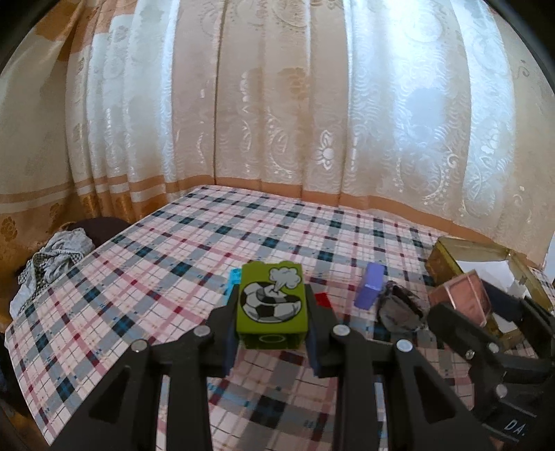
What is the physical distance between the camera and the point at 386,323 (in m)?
0.182

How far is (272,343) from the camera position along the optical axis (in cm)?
9.9

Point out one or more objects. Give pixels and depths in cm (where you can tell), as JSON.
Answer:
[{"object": "red brick", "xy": [323, 299]}, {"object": "plaid-covered bed", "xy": [180, 264], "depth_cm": 26.3}, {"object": "small purple block", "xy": [370, 285], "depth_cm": 19.0}, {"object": "football", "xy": [271, 305], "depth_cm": 9.2}]

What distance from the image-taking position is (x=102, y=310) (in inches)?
7.01

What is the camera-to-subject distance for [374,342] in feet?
0.233

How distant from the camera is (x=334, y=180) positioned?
0.417 meters

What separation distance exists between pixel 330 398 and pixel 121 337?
0.201m

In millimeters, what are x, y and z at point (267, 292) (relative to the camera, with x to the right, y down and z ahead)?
(-2, 25, 97)

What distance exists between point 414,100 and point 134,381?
1.702 ft

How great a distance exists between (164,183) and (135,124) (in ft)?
0.677

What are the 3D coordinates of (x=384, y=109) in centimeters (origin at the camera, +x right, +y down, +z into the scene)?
(21.6, -24.6, 31.0)

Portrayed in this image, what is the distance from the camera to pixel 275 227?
357 mm

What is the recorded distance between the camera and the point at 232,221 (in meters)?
0.370

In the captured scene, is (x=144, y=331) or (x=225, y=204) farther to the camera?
(x=225, y=204)

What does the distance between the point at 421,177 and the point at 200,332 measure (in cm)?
46.4

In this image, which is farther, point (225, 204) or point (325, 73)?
point (225, 204)

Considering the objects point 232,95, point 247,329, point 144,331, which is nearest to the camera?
point 247,329

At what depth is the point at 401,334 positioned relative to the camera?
17.6cm
